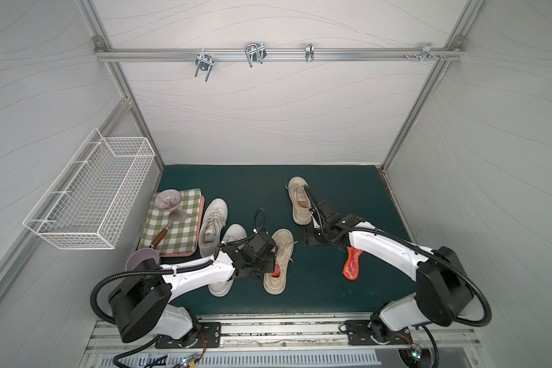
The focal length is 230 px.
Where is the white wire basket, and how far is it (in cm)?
(87, 205), 69.1 cm
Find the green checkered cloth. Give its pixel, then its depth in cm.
(182, 236), 97.3 cm
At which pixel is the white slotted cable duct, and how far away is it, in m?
(186, 360), 0.698 m
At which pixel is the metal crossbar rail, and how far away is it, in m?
(100, 55), 0.784 m
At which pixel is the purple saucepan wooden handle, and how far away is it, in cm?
(135, 260), 86.8 cm
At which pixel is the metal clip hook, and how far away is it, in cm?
(309, 52), 79.6 cm
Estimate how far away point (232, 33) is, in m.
0.782
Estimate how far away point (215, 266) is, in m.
0.551
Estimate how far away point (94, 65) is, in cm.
78.1
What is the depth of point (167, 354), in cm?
72.3
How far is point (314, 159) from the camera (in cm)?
123.6
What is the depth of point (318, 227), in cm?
75.7
